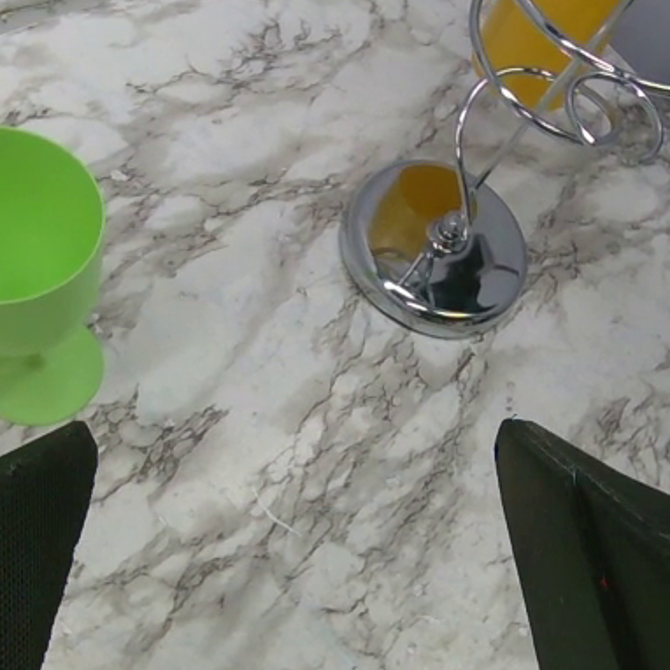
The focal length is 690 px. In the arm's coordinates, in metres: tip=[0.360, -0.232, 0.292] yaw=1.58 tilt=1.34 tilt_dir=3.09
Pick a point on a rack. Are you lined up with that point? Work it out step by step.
Rack: at (441, 263)
Spot straight below the gripper: (185, 592)
Gap right in the picture ≈ 0.162 m
Gap up in the picture ≈ 0.229 m
Picture right, in the arm's axes = (cos(yaw), sin(yaw)) = (cos(1.58), sin(1.58)) = (-0.009, 1.000)
Picture up, in the arm's axes = (-sin(yaw), cos(yaw)) = (-1.000, -0.009)
Move = gap right × picture right + gap up × picture up = 0.162 × (-0.009, 1.000) + 0.229 × (-1.000, -0.009) = (-0.230, 0.160) m
Target = tip + move = (0.360, -0.232) + (-0.230, 0.160) = (0.130, -0.072) m
Length of the move = √((-0.230)² + 0.160²) = 0.280 m
Lined up (within 0.02 m)? 0.280 ≥ 0.02, so no
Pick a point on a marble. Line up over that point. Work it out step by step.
Marble: at (293, 591)
Spot straight below the gripper: (185, 592)
Gap right in the picture ≈ 0.063 m
Gap up in the picture ≈ 0.002 m
Picture right, in the arm's axes = (cos(yaw), sin(yaw)) = (cos(1.58), sin(1.58)) = (-0.009, 1.000)
Picture up, in the arm's axes = (-sin(yaw), cos(yaw)) = (-1.000, -0.009)
Move = gap right × picture right + gap up × picture up = 0.063 × (-0.009, 1.000) + 0.002 × (-1.000, -0.009) = (-0.003, 0.063) m
Target = tip + move = (0.360, -0.232) + (-0.003, 0.063) = (0.357, -0.169) m
Length of the move = √((-0.003)² + 0.063²) = 0.063 m
Lined up to begin with (within 0.02 m)? 0.063 ≥ 0.02, so no
